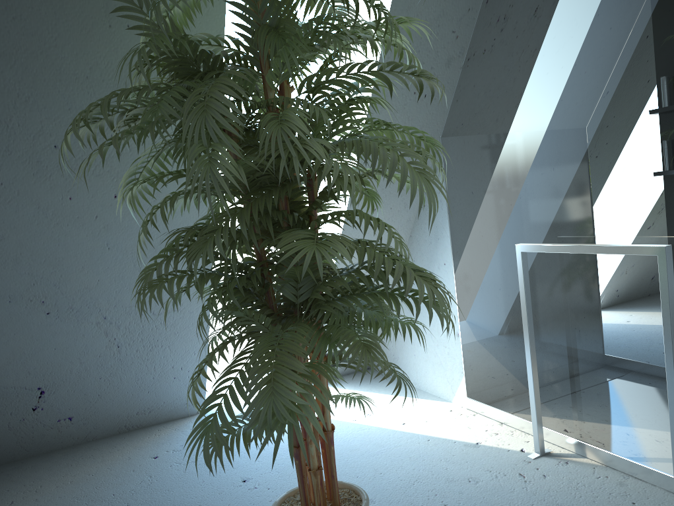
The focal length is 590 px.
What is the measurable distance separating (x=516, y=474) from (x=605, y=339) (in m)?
0.61

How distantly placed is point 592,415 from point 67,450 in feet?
8.36

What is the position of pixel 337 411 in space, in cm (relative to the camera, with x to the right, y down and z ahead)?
(0, 85, 315)

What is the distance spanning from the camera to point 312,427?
5.22 ft

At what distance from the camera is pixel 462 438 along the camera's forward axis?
8.59 feet

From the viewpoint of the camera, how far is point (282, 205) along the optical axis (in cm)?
157

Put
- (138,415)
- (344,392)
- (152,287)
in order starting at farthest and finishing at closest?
1. (344,392)
2. (138,415)
3. (152,287)

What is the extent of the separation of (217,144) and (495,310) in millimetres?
1806

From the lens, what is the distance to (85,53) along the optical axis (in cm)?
193

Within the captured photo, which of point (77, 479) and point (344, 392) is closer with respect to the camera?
point (77, 479)

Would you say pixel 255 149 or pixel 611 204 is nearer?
pixel 255 149

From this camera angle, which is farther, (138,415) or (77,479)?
(138,415)

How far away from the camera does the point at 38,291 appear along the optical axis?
95.3 inches

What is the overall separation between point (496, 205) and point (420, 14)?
86cm

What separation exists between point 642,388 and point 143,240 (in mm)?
1723

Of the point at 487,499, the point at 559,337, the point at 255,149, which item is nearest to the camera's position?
the point at 255,149

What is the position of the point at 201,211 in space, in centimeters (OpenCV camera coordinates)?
(-58, -18, 252)

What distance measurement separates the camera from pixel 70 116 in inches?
80.2

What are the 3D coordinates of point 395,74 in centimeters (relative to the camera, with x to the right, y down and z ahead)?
(15, -46, 152)

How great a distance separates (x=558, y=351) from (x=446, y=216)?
2.83 feet

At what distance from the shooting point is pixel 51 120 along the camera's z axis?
6.62 ft

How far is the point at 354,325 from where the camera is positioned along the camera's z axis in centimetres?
152

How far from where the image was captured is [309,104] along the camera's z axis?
54.6 inches
